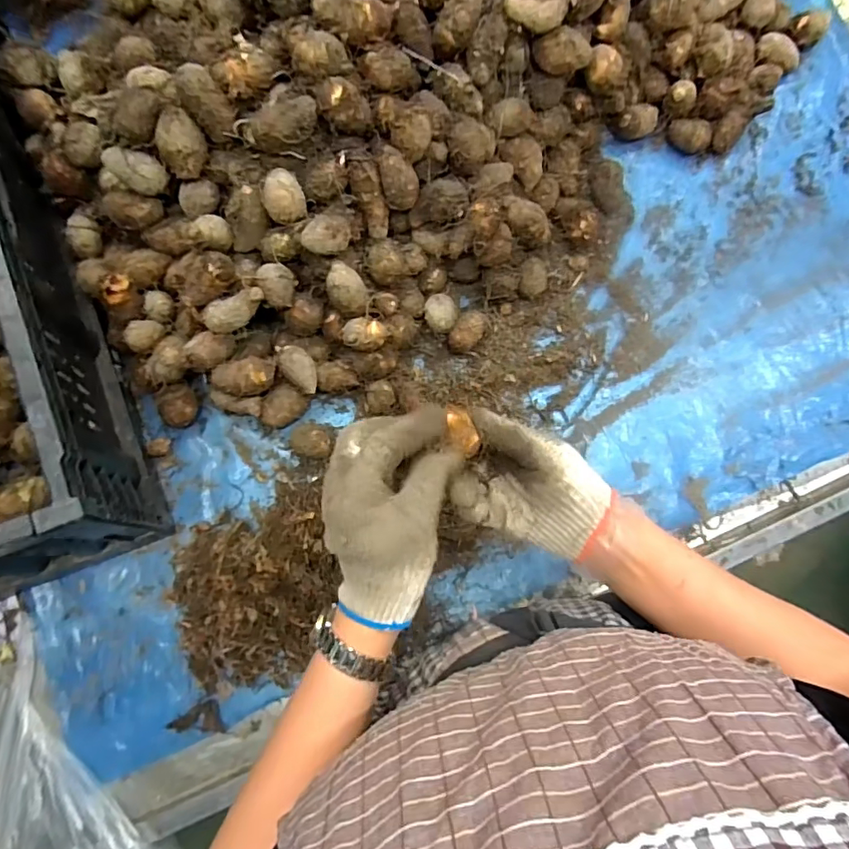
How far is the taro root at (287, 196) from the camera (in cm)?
48.9
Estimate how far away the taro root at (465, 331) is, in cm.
56.6
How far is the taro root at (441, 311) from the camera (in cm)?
56.7
